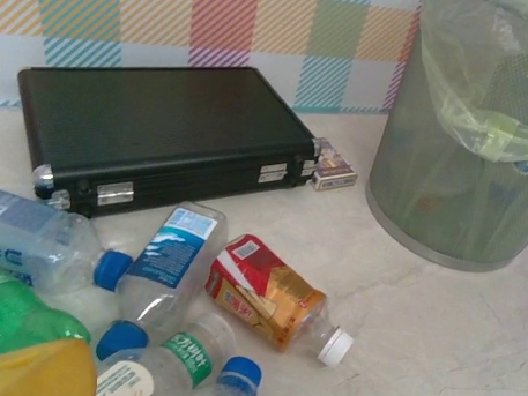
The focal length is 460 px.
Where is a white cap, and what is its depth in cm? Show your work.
Location: (335, 348)
Opposite edges: (325, 364), (345, 333)
Apparent span = √((345 - 325)² + (364 - 333)²) = 37 px
True span ≈ 2.9 cm
Distance = focal length × true span / apparent span = 460 × 2.9 / 37 = 36.1 cm
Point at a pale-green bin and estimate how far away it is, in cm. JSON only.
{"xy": [510, 111], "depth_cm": 38.3}
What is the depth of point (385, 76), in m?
0.783
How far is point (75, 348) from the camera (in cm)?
8.7
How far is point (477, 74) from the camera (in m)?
0.382
